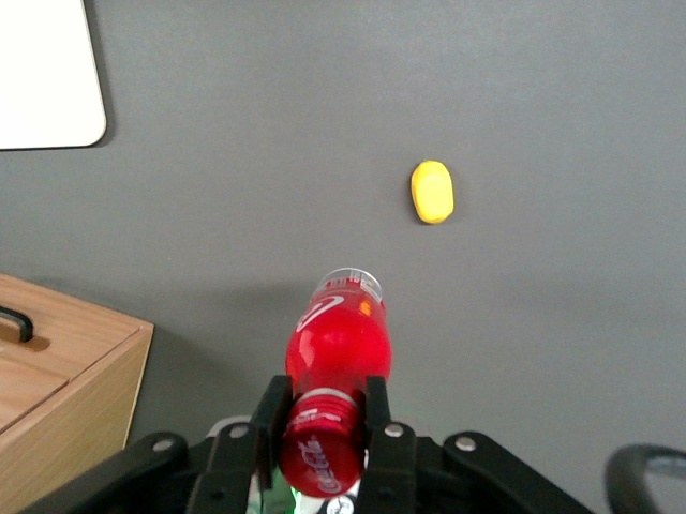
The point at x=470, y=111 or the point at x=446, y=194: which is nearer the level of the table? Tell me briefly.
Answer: The one that's lower is the point at x=470, y=111.
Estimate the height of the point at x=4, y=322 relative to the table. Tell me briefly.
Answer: Measured up from the table, the point at x=4, y=322 is at 12.0 cm.
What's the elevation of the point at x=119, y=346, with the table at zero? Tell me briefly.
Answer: The point at x=119, y=346 is 8.2 cm above the table.
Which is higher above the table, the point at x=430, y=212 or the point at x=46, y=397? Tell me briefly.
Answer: Of the point at x=430, y=212 and the point at x=46, y=397, the point at x=46, y=397 is higher.
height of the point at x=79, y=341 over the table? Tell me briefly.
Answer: The point at x=79, y=341 is 9.9 cm above the table.
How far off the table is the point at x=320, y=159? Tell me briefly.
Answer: The point at x=320, y=159 is 0.0 cm above the table.
